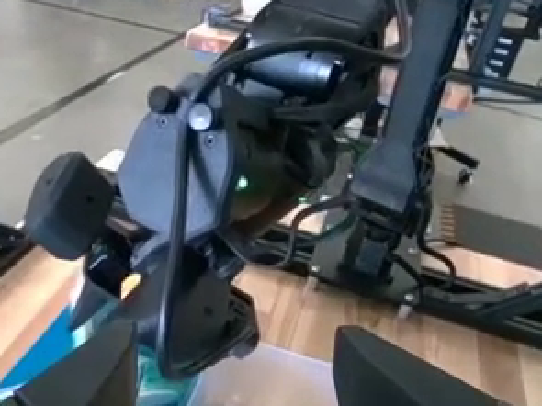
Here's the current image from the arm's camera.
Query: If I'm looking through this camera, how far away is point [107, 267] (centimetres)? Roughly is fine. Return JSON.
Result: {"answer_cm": 35}
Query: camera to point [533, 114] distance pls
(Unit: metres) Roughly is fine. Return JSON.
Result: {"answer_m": 4.63}
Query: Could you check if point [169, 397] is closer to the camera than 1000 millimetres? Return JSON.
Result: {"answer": true}
